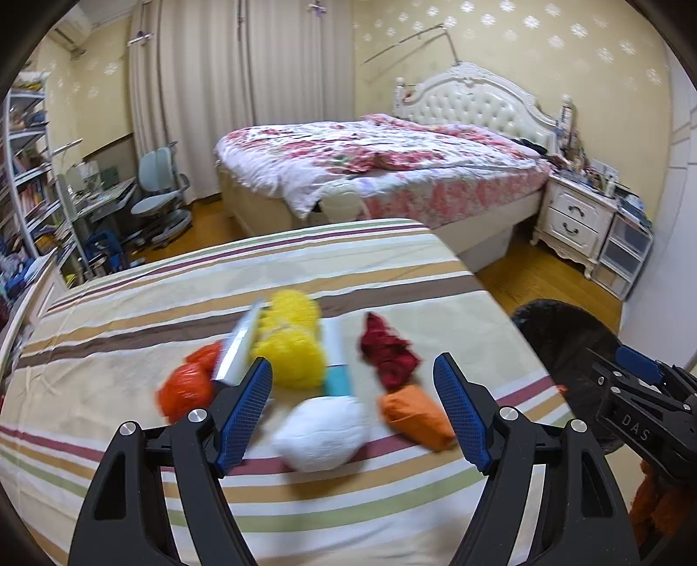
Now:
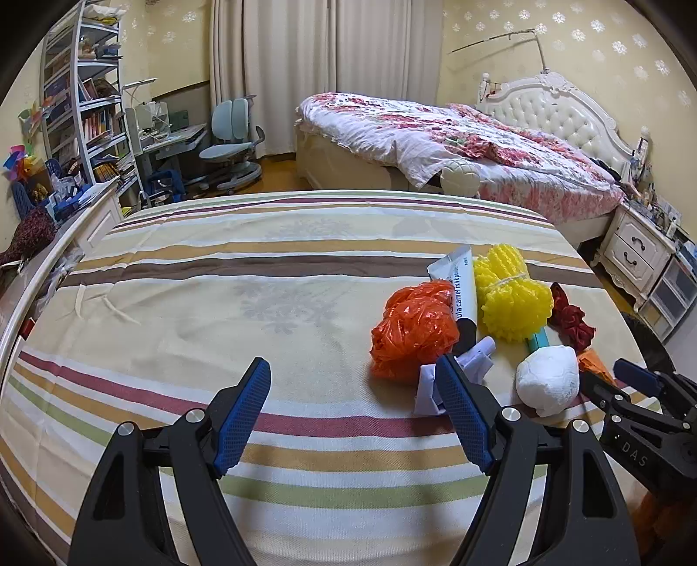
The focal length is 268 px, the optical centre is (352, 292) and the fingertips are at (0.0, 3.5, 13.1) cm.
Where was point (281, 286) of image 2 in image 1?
[135, 357]
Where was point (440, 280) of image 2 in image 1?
[220, 340]
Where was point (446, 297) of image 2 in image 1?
[209, 360]
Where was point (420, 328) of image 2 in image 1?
[172, 393]
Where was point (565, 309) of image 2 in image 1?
[376, 342]
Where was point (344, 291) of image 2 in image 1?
[171, 357]
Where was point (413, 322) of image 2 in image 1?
[171, 388]
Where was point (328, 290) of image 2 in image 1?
[160, 357]
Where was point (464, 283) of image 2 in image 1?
[236, 341]
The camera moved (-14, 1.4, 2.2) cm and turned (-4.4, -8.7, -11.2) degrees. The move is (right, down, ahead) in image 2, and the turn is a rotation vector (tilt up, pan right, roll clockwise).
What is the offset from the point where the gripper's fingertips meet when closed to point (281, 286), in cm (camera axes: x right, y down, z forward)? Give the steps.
Match in image 1: (135, 357)
Lens distortion: too large to triangulate
Estimated depth ≈ 21.6 cm
Right of the camera ≈ -5.9 cm
Down from the camera ≈ -0.5 cm
Offset = (right, down, depth) - fingertips = (-5.9, -0.5, 21.6) - (0.0, 3.5, 13.1) = (-5.9, -4.0, 8.5) cm
Between the fingers? no
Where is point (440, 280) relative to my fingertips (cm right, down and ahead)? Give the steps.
Match in image 1: (220, 340)
Lens distortion: too large to triangulate
Estimated depth ≈ 17.3 cm
Right of the camera ≈ 5.9 cm
Down from the camera ≈ -0.9 cm
Offset = (right, down, depth) - fingertips = (5.9, -0.9, 17.3) - (0.0, 3.5, 13.1) = (5.9, -4.4, 4.2) cm
Between the fingers? no
